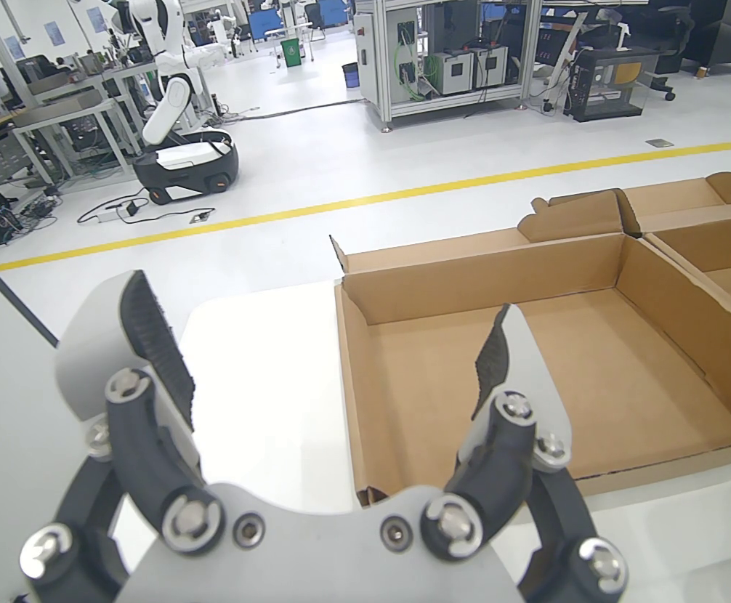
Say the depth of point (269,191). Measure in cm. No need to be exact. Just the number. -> 229
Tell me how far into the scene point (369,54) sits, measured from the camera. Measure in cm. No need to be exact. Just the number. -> 266
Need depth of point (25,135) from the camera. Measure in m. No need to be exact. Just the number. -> 2.58
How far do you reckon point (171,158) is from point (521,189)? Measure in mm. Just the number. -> 2168
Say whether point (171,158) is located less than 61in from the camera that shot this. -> No.
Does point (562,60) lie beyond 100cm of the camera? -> Yes.
